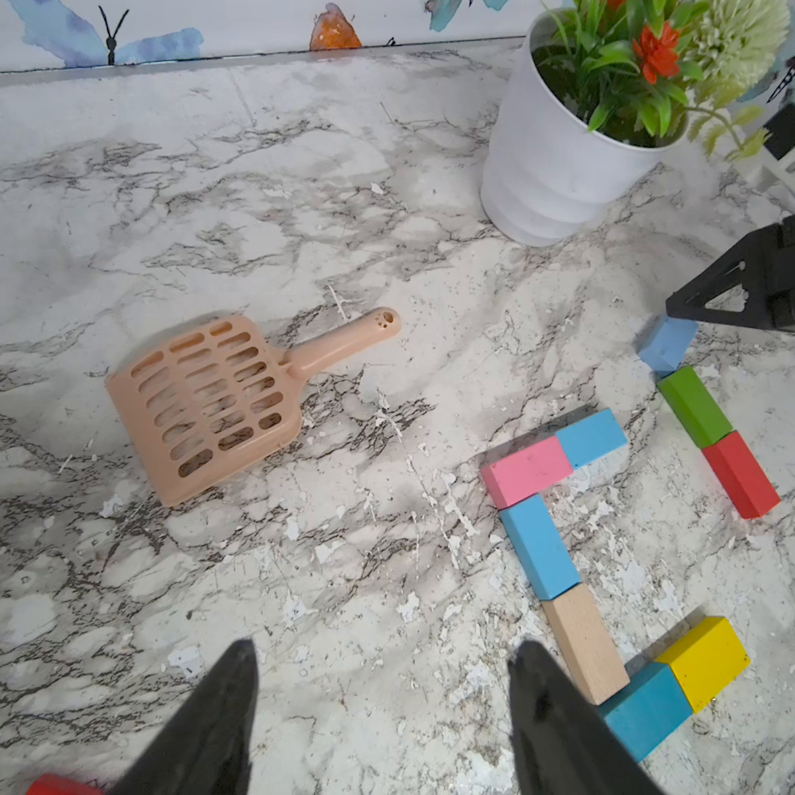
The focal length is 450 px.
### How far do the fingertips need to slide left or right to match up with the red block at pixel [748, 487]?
right 28.8 cm

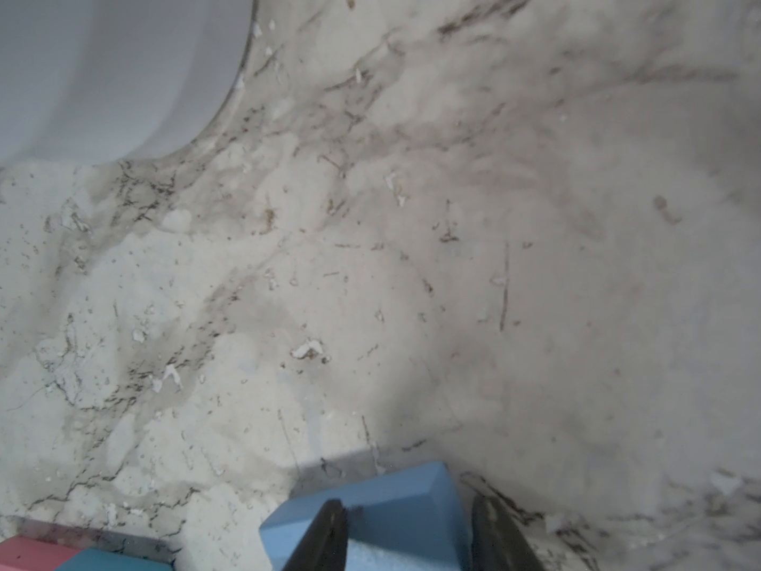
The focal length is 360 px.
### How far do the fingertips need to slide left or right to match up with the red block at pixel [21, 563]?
left 17.8 cm

